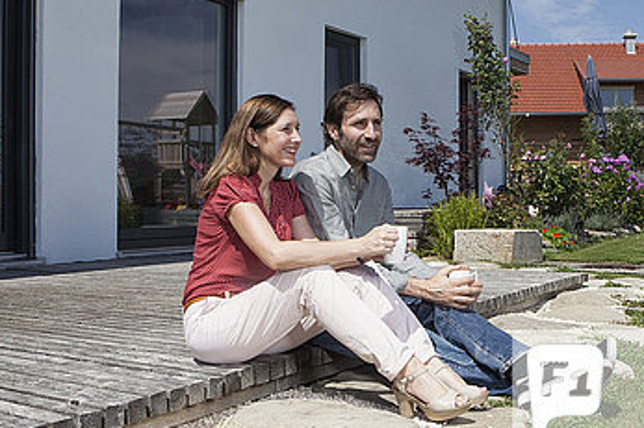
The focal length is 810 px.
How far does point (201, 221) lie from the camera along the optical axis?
2856 mm

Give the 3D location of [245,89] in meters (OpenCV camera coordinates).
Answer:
(-0.68, -1.12, 7.42)

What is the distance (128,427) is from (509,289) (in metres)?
2.68

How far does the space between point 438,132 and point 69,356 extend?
9164mm

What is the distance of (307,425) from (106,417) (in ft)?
1.95

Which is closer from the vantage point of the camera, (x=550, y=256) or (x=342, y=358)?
(x=342, y=358)

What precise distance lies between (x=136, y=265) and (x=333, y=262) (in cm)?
353

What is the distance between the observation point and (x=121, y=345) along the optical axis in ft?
9.71

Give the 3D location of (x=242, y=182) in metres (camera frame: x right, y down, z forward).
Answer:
(-0.26, -0.11, 2.73)

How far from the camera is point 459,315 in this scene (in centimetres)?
296

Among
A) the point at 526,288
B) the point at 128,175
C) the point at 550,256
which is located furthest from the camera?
the point at 550,256

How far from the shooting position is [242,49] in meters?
7.40

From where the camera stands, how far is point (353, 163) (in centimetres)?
320

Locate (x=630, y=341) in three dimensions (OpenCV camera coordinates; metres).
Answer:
(1.38, 0.58, 3.55)

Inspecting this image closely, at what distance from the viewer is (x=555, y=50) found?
34.7 m

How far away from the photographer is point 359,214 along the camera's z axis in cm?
329

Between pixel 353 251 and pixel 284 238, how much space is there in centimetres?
44

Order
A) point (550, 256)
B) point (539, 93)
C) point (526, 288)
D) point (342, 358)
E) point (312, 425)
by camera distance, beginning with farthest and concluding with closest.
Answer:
1. point (539, 93)
2. point (550, 256)
3. point (526, 288)
4. point (342, 358)
5. point (312, 425)

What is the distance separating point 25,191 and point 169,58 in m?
1.84

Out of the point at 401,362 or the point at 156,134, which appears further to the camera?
the point at 156,134

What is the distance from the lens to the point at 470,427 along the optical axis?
246 centimetres

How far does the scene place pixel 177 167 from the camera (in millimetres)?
6896

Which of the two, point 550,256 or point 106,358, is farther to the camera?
point 550,256
